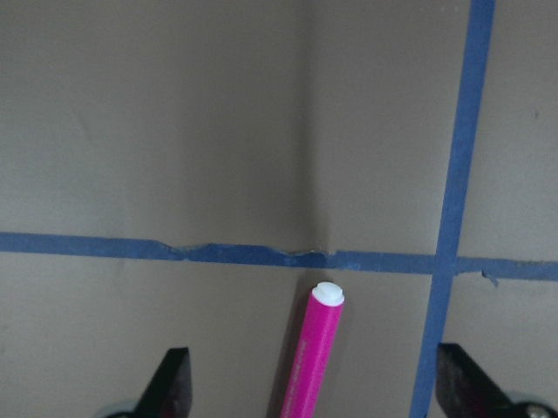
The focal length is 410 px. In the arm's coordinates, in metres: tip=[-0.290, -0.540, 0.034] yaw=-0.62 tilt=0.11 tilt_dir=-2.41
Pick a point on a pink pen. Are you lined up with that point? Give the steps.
Pink pen: at (324, 308)
Spot straight below the gripper: (307, 318)
Offset right in the picture: about 0.008 m
Offset up in the picture: about 0.006 m
Picture right, in the arm's axes = (cos(yaw), sin(yaw)) = (cos(-0.62), sin(-0.62)) = (0.814, -0.581)
Picture up, in the arm's axes = (-sin(yaw), cos(yaw)) = (0.581, 0.814)
Move = offset right * picture right + offset up * picture up = 0.008 * (0.814, -0.581) + 0.006 * (0.581, 0.814) = (0.010, 0.000) m
New position = tip + move = (-0.290, -0.540) + (0.010, 0.000) = (-0.280, -0.540) m
Length of the move = sqrt(0.010^2 + 0.000^2) = 0.010 m
Lined up (within 0.02 m)? 0.010 < 0.02, so yes
